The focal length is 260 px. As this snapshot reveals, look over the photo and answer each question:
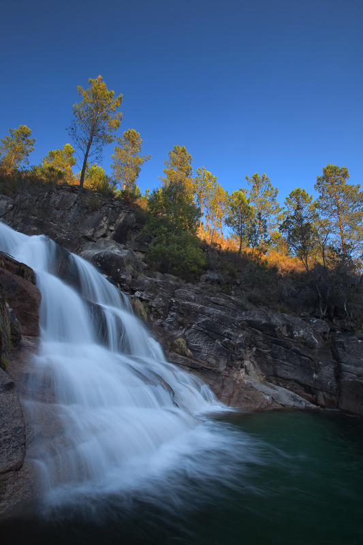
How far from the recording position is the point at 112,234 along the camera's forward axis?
20.6m

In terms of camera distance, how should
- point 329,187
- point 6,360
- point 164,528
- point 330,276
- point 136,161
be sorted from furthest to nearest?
1. point 136,161
2. point 329,187
3. point 330,276
4. point 6,360
5. point 164,528

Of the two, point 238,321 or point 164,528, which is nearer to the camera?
point 164,528

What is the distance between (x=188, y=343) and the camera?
12.2 metres

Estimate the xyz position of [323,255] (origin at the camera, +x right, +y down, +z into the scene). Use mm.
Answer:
(10737, -1265, 19422)

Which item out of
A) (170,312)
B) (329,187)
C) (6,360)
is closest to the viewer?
(6,360)

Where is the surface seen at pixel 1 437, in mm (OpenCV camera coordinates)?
(-2128, 1955, 3033)

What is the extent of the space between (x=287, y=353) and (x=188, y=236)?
11018mm

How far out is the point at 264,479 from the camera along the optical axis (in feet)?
16.1

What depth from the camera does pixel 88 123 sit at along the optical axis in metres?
25.0

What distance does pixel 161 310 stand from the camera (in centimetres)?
1338

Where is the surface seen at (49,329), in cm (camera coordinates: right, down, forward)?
(-405, 174, 786)

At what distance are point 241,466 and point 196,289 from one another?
10.5m

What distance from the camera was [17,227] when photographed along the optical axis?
1683 centimetres

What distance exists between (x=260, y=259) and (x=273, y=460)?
21.6 m

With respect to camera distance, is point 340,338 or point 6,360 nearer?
point 6,360

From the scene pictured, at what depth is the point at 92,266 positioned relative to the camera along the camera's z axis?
534 inches

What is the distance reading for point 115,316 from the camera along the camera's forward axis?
10445mm

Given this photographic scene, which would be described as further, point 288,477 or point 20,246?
point 20,246

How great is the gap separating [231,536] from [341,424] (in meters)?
8.36

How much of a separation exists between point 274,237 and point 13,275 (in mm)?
30421

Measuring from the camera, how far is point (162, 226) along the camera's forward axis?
19859 mm

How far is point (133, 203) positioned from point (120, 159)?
40.1ft
